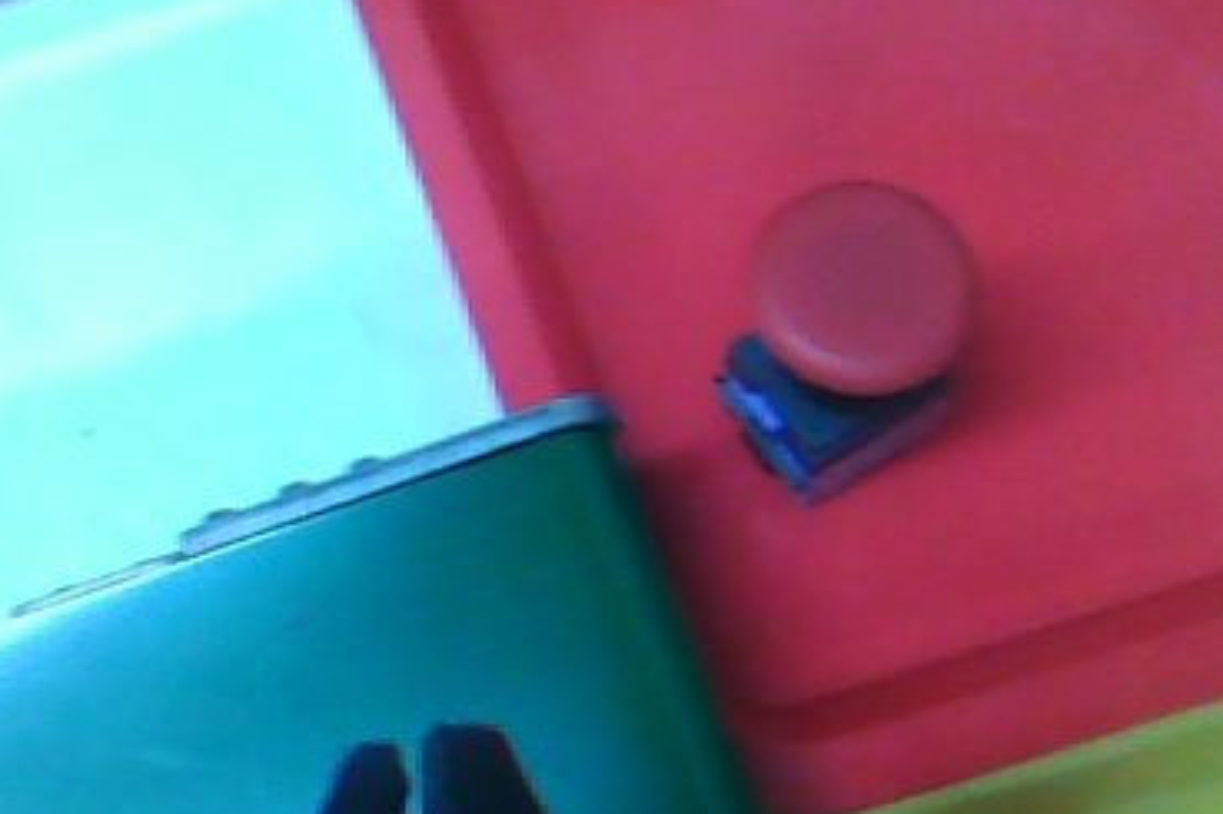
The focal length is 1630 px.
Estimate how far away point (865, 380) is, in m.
0.27
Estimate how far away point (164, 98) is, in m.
0.39
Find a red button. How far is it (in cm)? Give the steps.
Position in the image: (862, 267)
Edge pixels: (756, 289), (972, 289)
Span in the image = 972 - 756 = 216 px
Real span ~ 3.5 cm
Distance from the camera = focal length * real span / span in the image = 1630 * 3.5 / 216 = 26.4 cm
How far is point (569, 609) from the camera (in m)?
0.27
